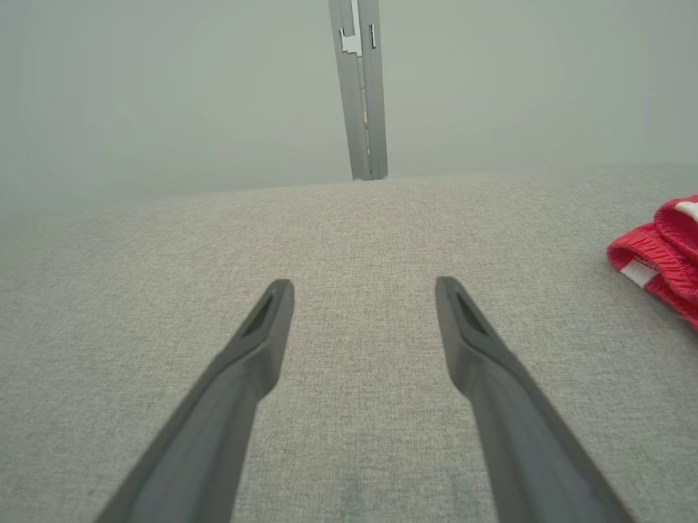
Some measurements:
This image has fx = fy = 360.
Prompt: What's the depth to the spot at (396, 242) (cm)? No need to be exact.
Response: 30 cm

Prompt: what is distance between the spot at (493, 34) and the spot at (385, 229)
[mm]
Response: 467 mm

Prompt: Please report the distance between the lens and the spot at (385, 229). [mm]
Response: 317 mm

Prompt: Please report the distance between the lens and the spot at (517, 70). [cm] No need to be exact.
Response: 59 cm

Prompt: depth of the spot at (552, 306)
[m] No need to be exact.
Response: 0.23 m

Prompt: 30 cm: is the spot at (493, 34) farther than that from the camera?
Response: yes

